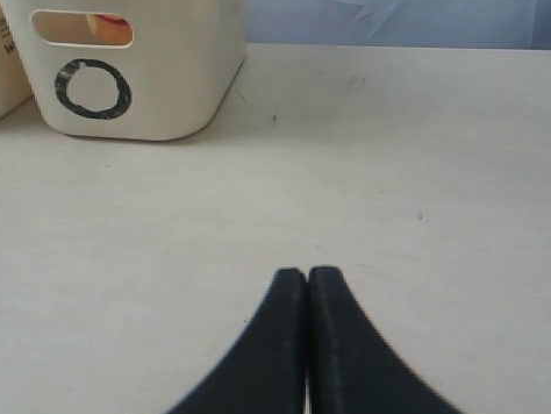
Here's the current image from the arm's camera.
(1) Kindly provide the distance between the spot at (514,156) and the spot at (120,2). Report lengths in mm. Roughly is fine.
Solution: 336
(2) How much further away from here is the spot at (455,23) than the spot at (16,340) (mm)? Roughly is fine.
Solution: 415
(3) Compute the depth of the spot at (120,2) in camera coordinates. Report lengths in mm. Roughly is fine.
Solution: 407
